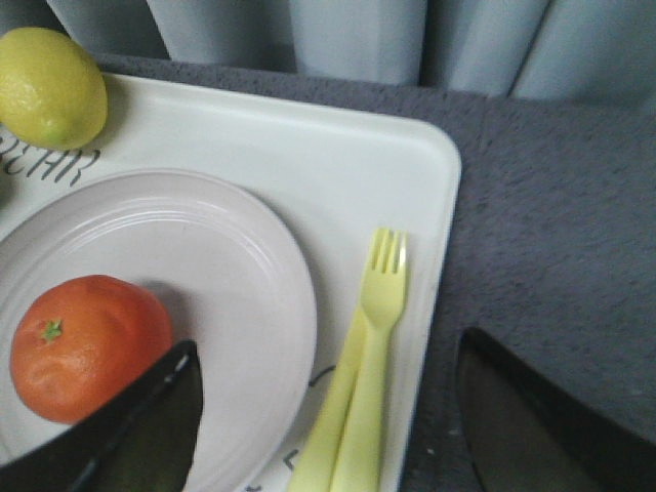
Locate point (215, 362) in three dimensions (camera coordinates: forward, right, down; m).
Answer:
(0.258, -0.059, 0.065)

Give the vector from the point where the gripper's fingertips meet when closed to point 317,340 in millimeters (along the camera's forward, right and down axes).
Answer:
(142, -8, 23)

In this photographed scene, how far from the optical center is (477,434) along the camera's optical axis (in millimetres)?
106

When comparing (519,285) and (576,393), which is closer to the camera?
(576,393)

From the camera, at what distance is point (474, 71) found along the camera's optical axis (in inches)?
12.14

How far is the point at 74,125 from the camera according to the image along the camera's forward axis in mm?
320

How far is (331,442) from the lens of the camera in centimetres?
22.8

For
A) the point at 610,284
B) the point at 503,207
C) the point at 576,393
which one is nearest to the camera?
the point at 576,393

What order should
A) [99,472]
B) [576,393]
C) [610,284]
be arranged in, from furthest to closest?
1. [610,284]
2. [576,393]
3. [99,472]

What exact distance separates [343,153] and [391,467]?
0.584ft

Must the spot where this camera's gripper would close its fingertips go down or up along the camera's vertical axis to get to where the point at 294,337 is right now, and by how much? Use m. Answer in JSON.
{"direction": "down", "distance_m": 0.021}

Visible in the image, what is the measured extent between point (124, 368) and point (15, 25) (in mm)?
285

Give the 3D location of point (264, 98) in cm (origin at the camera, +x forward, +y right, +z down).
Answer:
(32.7, -4.3, -8.9)

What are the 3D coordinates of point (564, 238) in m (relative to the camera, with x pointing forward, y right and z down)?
(0.278, 0.128, 0.002)

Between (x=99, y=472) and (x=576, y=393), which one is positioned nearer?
(x=99, y=472)

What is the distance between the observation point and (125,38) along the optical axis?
35.8cm

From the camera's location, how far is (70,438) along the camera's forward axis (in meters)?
0.08

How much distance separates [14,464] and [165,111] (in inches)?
11.99

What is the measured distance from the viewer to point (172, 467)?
0.316 ft

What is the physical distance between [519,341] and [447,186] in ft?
0.31

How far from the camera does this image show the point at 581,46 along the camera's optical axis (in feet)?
0.89

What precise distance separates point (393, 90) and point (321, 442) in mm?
219

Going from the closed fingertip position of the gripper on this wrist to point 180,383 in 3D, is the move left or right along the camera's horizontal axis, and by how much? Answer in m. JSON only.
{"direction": "left", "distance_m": 0.030}

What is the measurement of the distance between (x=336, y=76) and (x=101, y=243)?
0.18 m

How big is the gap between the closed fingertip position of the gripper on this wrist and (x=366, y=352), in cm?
12.9

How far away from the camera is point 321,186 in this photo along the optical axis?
0.990 ft

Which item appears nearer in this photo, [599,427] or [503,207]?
[599,427]
